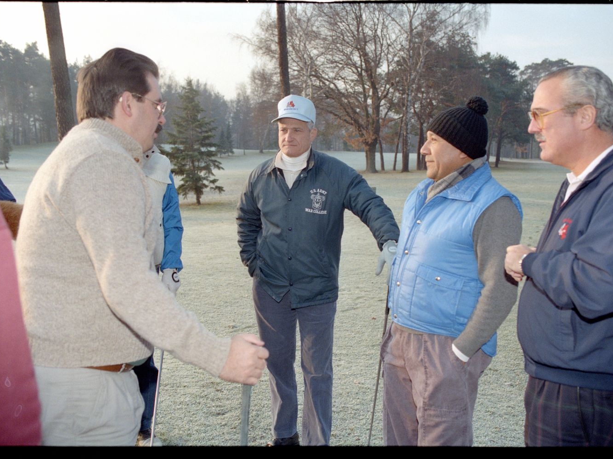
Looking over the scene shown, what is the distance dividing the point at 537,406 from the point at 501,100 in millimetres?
36645

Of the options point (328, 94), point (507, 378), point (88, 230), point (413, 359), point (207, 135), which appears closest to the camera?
point (88, 230)

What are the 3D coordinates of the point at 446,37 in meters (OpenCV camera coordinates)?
(6.76, -9.28, 25.07)

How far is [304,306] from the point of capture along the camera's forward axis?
3171 millimetres

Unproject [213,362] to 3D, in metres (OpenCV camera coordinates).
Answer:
(-0.28, 0.40, 1.58)

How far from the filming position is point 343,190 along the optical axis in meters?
3.25

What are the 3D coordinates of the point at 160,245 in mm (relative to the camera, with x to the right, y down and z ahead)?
(-867, 96, 3127)

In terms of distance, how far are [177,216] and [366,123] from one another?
95.6ft

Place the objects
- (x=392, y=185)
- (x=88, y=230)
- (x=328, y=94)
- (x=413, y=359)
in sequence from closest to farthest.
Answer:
1. (x=88, y=230)
2. (x=413, y=359)
3. (x=392, y=185)
4. (x=328, y=94)

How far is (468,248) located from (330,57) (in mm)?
25887

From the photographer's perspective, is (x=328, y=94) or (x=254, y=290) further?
(x=328, y=94)

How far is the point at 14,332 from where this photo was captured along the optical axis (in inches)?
51.6

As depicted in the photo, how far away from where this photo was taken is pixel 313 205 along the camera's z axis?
3.19m

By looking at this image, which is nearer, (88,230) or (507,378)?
(88,230)

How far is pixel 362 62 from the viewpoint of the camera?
2817cm

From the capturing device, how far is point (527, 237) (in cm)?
1025

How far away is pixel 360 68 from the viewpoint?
2858cm

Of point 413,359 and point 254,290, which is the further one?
point 254,290

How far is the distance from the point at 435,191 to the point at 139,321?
1.45 metres

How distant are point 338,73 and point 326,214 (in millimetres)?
26776

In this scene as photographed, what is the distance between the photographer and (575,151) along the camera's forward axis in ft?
6.36

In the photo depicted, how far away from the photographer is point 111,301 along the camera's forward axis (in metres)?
1.53

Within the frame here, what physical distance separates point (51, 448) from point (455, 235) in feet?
5.48
